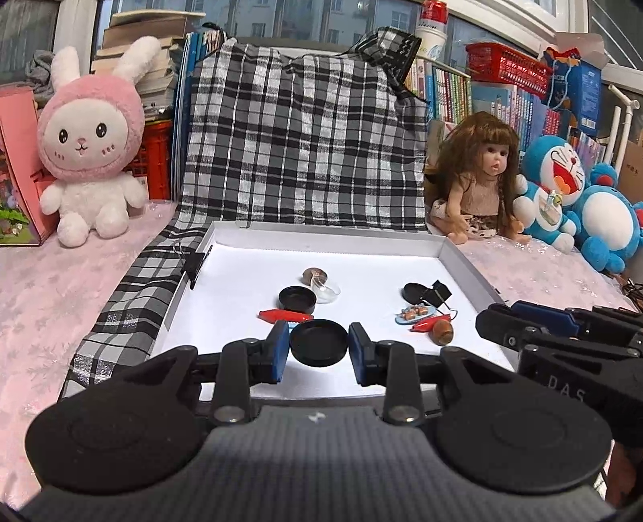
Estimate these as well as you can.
<question>Is the white tray at x=459, y=259 farther from the camera than the spot at pixel x=256, y=500?
[A] No
[B] Yes</question>
<answer>B</answer>
<question>Measure how far the white tray at x=459, y=259 and the spot at pixel x=483, y=402 are from each other.
[A] 103.7 cm
[B] 57.3 cm
[C] 31.6 cm</question>
<answer>C</answer>
<question>Does the spot at pixel x=483, y=402 lie beyond 2 cm of the camera?
[A] No
[B] Yes</question>
<answer>B</answer>
<question>How far from the camera would you say the spot at pixel x=558, y=380 is?
[A] 9.1 cm
[B] 19.4 cm</question>
<answer>A</answer>
<question>How far into the scene is the spot at pixel x=332, y=265, counting from the camera?
[A] 19.1 cm
[B] 34.1 cm
[C] 60.9 cm
[D] 10.7 cm</question>
<answer>B</answer>
<question>How do the spot at pixel x=222, y=413 and the spot at pixel x=277, y=27 compare, which is closer to the camera?
[A] the spot at pixel x=222, y=413
[B] the spot at pixel x=277, y=27</question>
<answer>A</answer>
